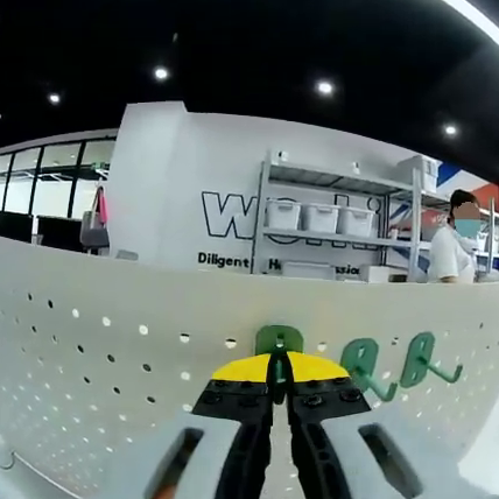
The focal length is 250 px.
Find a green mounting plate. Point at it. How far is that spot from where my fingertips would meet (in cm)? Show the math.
Where the fingertips would meet: pixel (269, 333), depth ≈ 12.4 cm
Green mounting plate: pixel (274, 337), depth ≈ 11.9 cm
Forward = object depth − fingertip depth = 11.9 − 12.4 = -0.5 cm
Right of the fingertips ≈ 0.3 cm
Down from the fingertips ≈ 0.0 cm
Straight-line distance = √(forward² + right² + down²) = √((-0.5)² + 0.3² + 0.0²) = 0.6 cm
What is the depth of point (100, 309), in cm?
11.4
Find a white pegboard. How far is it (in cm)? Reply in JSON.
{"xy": [85, 349], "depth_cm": 11.2}
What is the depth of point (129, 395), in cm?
11.6
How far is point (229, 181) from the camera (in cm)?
249.5
